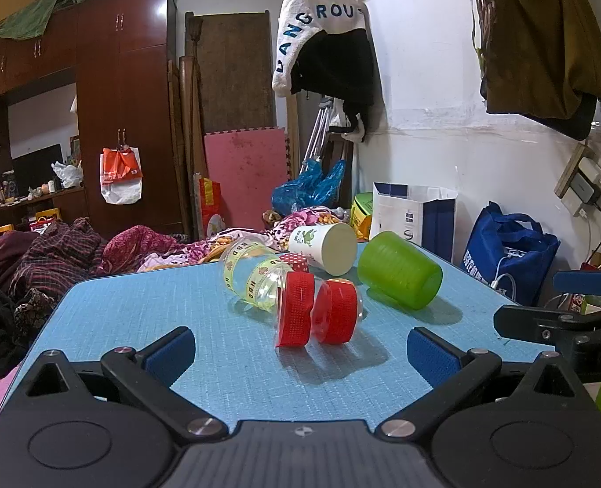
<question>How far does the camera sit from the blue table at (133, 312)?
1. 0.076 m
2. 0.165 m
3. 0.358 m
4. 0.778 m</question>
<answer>3</answer>
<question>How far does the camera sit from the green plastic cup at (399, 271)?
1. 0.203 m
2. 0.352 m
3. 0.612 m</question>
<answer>2</answer>
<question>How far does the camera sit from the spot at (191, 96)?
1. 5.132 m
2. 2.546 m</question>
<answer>2</answer>
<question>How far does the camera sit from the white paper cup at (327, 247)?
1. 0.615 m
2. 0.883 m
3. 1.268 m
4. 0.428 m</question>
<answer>4</answer>
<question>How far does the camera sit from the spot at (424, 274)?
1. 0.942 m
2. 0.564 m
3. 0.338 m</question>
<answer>3</answer>
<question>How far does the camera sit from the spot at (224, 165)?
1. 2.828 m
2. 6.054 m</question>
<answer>1</answer>
